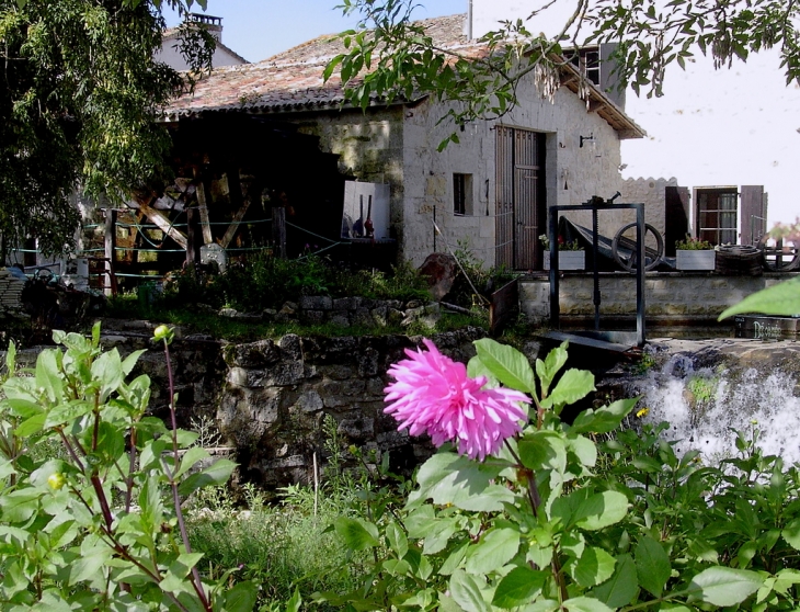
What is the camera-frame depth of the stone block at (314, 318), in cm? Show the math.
Edges: (301, 314), (324, 314)
True size parallel to the image plane ≈ 30.2 cm
Apparent size = 324 - 301 = 23 px
Focal length ≈ 860 px
Depth = focal length · true size / apparent size = 860 · 30.2 / 23 = 1129.2 cm
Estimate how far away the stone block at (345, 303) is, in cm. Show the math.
Edges: (332, 303), (361, 303)
True size parallel to the image plane ≈ 37.0 cm
Apparent size = 361 - 332 = 29 px
Depth = focal length · true size / apparent size = 860 · 37.0 / 29 = 1097.2 cm
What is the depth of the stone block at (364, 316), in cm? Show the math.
Edges: (350, 321), (374, 321)
True size parallel to the image plane ≈ 30.2 cm
Apparent size = 374 - 350 = 24 px
Depth = focal length · true size / apparent size = 860 · 30.2 / 24 = 1082.2 cm
